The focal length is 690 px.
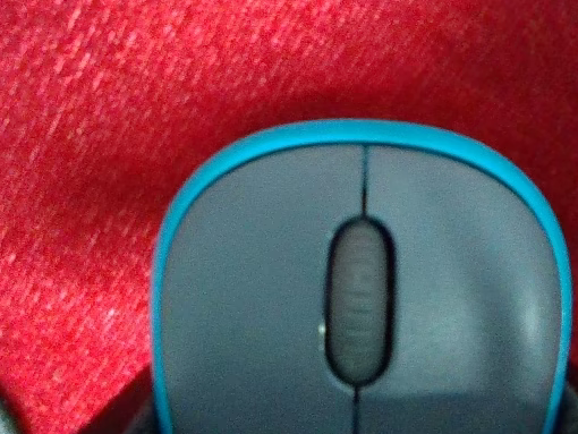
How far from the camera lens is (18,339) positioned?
12.1 centimetres

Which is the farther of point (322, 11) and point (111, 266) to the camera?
point (111, 266)

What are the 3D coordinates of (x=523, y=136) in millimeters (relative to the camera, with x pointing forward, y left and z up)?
(99, -34, 12)

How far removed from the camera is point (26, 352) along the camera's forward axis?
122mm

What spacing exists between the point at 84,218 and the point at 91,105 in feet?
0.061

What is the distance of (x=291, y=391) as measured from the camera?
9.1cm

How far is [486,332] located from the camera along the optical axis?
9.0 centimetres

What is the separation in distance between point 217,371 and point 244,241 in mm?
18

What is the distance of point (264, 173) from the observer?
0.308 feet

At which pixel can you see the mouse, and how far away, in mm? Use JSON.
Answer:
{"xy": [363, 321], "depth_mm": 90}

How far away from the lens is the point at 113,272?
11.4 centimetres

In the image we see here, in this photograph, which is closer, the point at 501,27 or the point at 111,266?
the point at 501,27

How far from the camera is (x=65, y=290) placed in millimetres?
116

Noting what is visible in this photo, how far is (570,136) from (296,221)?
0.042 meters

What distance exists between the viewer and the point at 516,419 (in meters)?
0.090

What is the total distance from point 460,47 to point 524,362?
0.044m

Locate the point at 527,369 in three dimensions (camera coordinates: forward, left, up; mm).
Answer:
(90, -32, -20)
